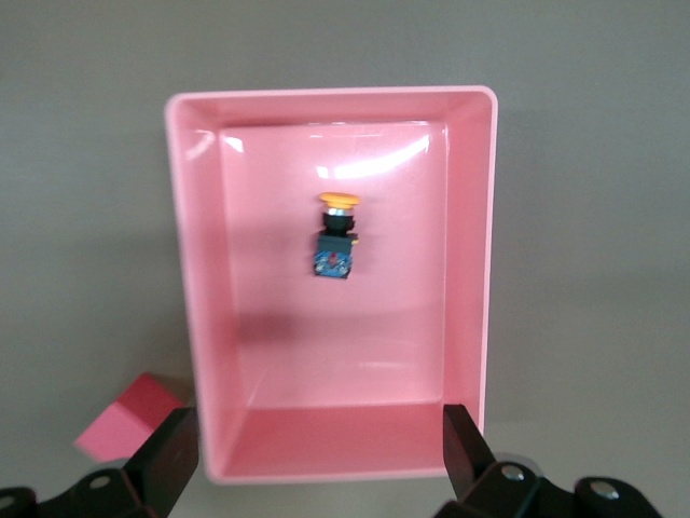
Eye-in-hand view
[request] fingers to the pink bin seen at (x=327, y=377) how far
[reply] 0.292 m
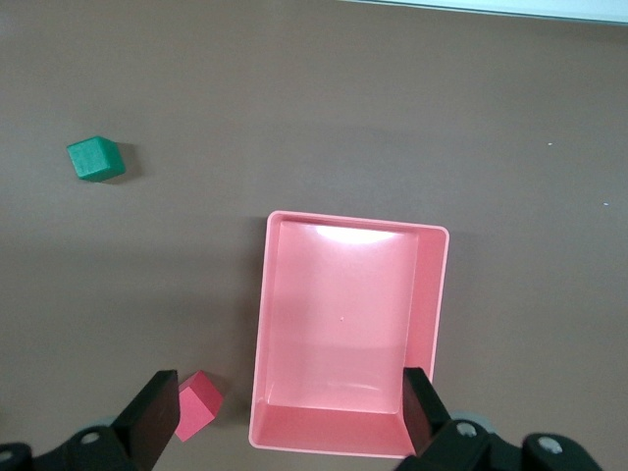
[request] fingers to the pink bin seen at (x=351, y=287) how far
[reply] 0.437 m
